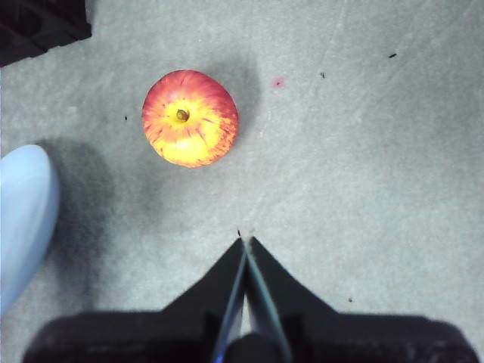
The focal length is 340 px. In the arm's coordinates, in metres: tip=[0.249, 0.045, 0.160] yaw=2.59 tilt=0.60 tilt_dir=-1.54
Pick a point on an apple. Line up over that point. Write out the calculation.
Apple: at (190, 116)
Where the gripper would land: (314, 234)
Gap right in the picture ≈ -0.080 m
Gap up in the picture ≈ 0.087 m
Picture right, in the arm's axes = (cos(yaw), sin(yaw)) = (cos(2.59), sin(2.59)) = (-0.852, 0.524)
Picture up, in the arm's axes = (-sin(yaw), cos(yaw)) = (-0.524, -0.852)
Move = gap right × picture right + gap up × picture up = -0.080 × (-0.852, 0.524) + 0.087 × (-0.524, -0.852) = (0.023, -0.116) m
Target = tip + move = (0.249, 0.045) + (0.023, -0.116) = (0.272, -0.071) m
Distance to move = √(0.023² + (-0.116)²) = 0.118 m
Lined up to begin with (within 0.02 m)? 0.118 ≥ 0.02, so no
